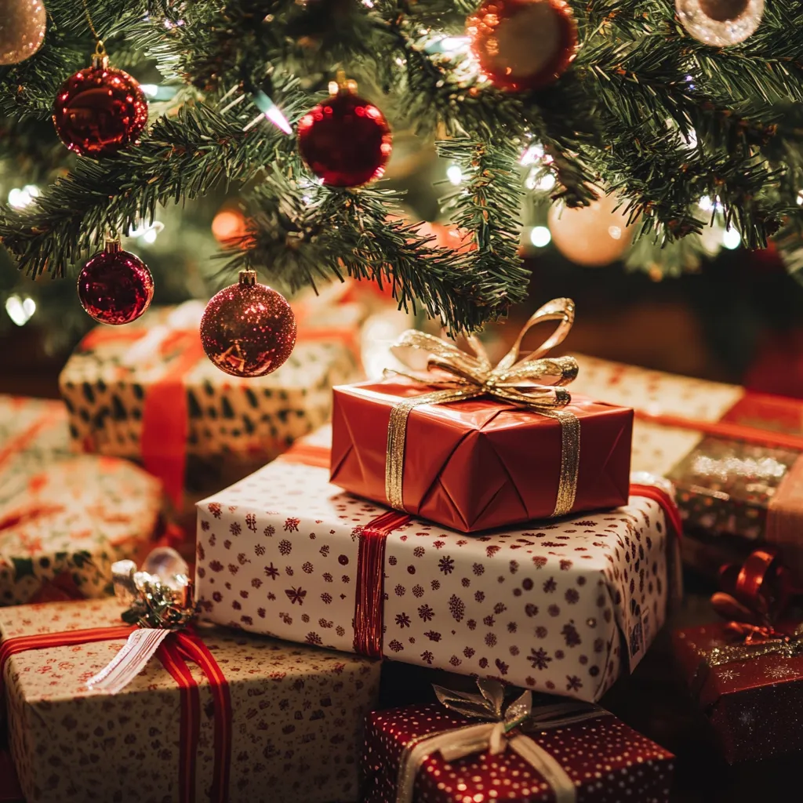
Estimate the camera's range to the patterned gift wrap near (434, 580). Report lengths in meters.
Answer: About 0.832 m
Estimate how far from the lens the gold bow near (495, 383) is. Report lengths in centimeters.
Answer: About 89.7 cm
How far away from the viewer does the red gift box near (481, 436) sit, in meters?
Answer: About 0.824 m
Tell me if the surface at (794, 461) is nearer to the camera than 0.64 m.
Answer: Nope
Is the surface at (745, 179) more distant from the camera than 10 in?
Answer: Yep
